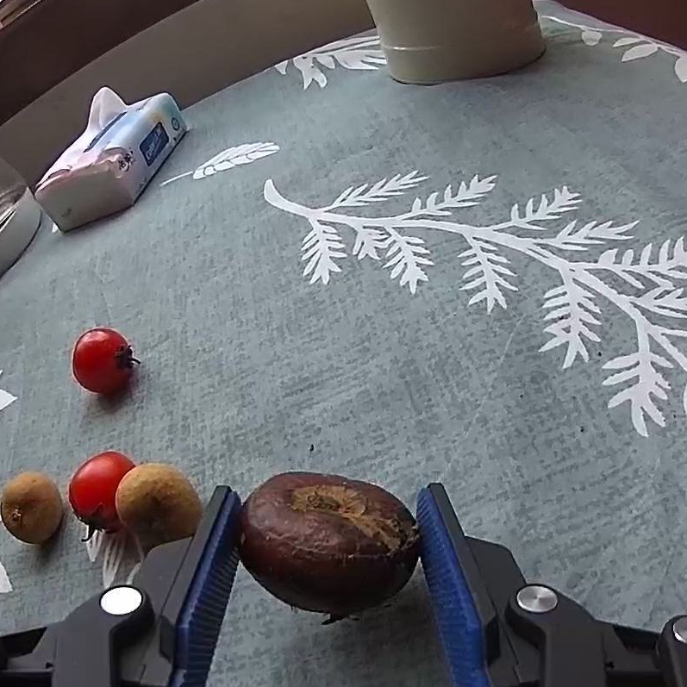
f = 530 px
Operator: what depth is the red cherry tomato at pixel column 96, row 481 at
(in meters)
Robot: 0.165 meters.
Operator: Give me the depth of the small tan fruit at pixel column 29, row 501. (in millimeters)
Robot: 175 millimeters.
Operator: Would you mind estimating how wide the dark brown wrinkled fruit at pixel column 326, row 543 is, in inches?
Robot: 1.5 inches.
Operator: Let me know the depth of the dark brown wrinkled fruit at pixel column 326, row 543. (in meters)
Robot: 0.101 meters.
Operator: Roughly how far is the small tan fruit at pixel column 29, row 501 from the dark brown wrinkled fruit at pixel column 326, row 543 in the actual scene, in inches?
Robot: 5.4 inches.
